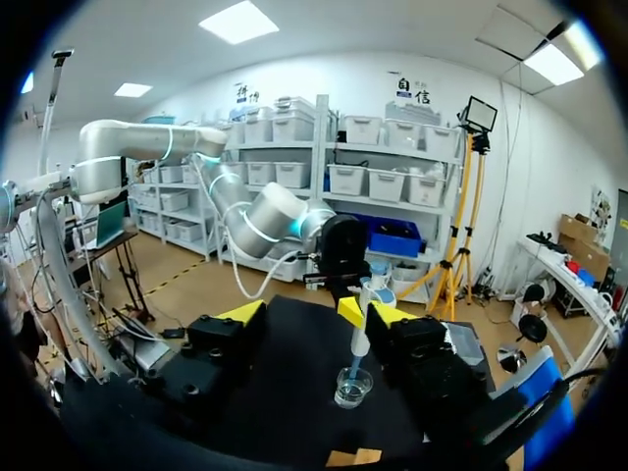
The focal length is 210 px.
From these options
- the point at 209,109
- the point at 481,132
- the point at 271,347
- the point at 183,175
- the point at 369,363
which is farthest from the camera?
the point at 209,109

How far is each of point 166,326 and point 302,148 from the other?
215.6 cm

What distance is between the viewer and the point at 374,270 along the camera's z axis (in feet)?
0.698

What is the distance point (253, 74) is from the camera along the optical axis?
206.7cm

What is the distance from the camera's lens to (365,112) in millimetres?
1868

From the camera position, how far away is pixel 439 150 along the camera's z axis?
1.330 metres

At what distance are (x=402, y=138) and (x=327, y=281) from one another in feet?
4.933

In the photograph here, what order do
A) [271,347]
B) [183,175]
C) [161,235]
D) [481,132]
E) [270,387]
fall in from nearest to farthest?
[270,387] < [271,347] < [481,132] < [183,175] < [161,235]

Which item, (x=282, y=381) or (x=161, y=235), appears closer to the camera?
(x=282, y=381)

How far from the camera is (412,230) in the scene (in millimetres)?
1838

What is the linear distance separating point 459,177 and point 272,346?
5.234ft

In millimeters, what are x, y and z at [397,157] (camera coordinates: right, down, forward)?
(772, -696, 1824)

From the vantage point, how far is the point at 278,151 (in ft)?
7.214

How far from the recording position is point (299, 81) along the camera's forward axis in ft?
6.431

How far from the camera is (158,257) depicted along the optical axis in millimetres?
2235

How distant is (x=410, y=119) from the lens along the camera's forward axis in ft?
5.730

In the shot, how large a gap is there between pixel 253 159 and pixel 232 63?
1.494 metres

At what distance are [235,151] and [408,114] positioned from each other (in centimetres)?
205.4

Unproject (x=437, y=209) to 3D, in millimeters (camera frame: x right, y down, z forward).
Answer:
(925, -154, 1422)

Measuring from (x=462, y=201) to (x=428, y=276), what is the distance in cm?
66.9

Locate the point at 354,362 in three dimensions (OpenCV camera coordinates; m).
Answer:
(0.055, 0.201, 0.263)

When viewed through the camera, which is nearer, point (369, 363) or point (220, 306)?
point (369, 363)

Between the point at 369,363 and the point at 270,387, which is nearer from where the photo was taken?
the point at 270,387
